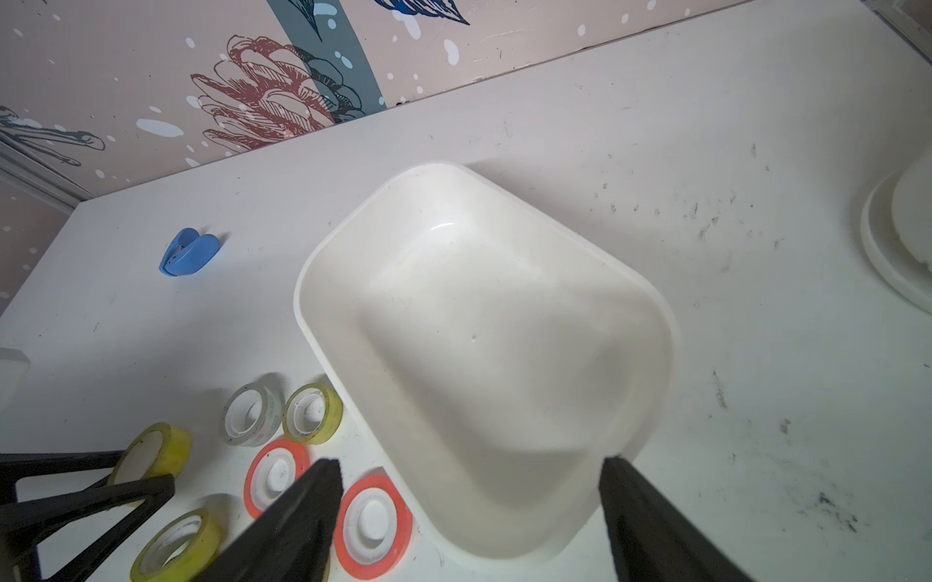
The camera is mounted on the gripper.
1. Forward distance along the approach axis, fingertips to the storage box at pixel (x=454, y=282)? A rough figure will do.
about 200 millimetres
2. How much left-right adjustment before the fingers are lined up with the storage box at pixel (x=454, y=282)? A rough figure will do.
left by 13 millimetres
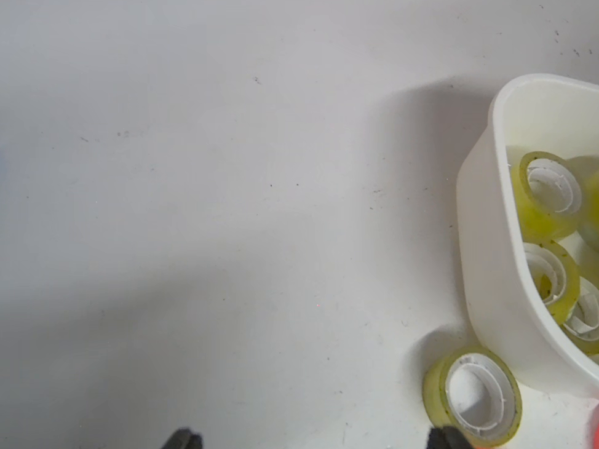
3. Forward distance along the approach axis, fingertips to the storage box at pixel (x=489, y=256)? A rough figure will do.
about 107 millimetres
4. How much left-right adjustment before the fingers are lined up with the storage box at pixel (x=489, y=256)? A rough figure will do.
right by 83 millimetres
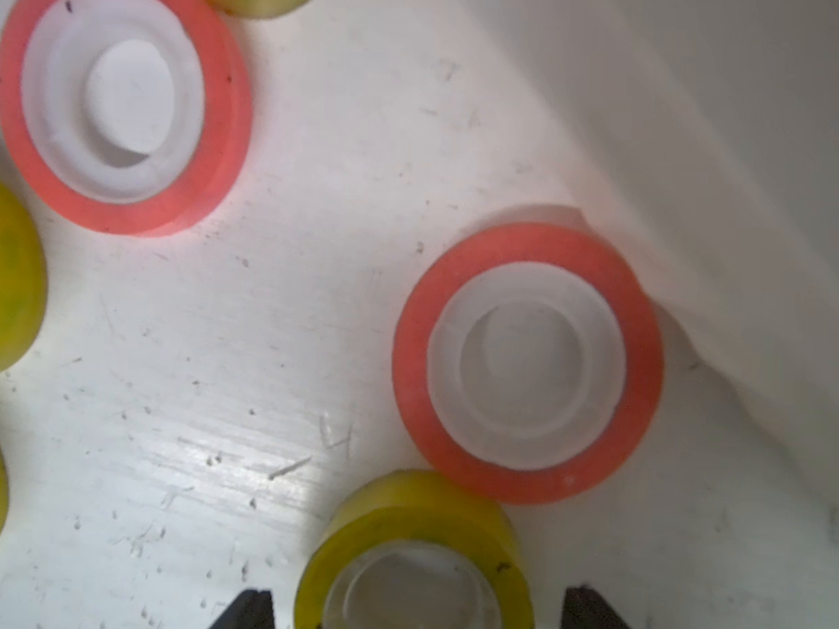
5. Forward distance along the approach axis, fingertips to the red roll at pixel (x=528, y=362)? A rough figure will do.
about 25 millimetres
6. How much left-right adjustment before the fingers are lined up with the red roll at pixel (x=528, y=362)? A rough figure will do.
right by 24 millimetres
